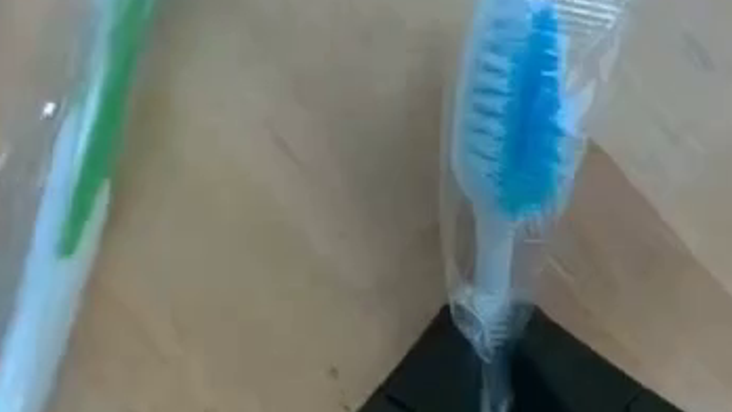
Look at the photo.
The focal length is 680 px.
I'm trying to figure out if the spot at pixel column 30, row 349 or the spot at pixel column 543, row 375 is closer to the camera. Which?
Answer: spot at pixel column 543, row 375
how far apart the spot at pixel column 566, row 3 and the spot at pixel column 261, row 167
Measure in millimetres.
Answer: 45
Depth estimate for the spot at pixel column 76, row 400, please. Measure in millimetres.
Answer: 106
Please report the distance between the lens and the spot at pixel column 179, row 5. Measure in millimetres.
Answer: 91
Please report the distance between the lens and the spot at pixel column 375, row 219. Measure in millimetres.
Answer: 94
Say the depth of the spot at pixel column 261, row 167. Measure in millimetres.
Answer: 94
distance from camera to the spot at pixel column 566, row 3? Measure in millimetres.
Answer: 85
